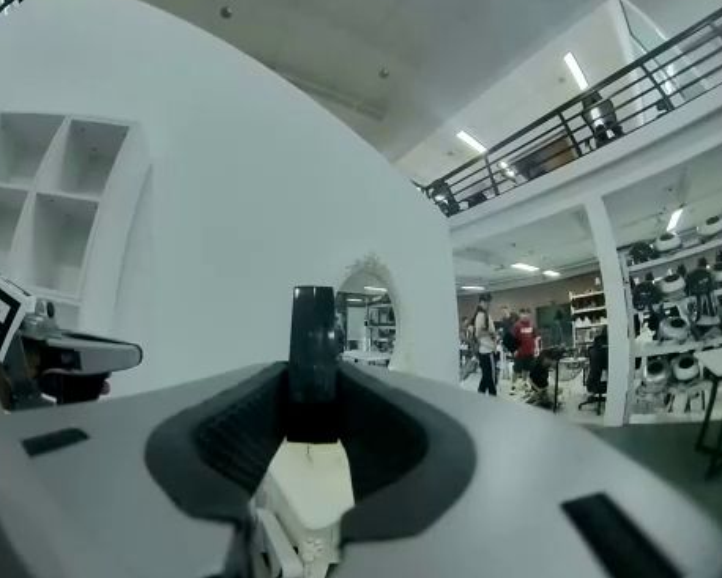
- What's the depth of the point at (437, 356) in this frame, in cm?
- 151.1 cm
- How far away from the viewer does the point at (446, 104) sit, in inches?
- 145.7 in
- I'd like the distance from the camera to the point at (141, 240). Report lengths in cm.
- 64.6 cm
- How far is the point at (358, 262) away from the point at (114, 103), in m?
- 1.448 m
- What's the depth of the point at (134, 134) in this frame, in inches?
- 18.1 in
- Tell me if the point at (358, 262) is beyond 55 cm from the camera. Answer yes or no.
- yes
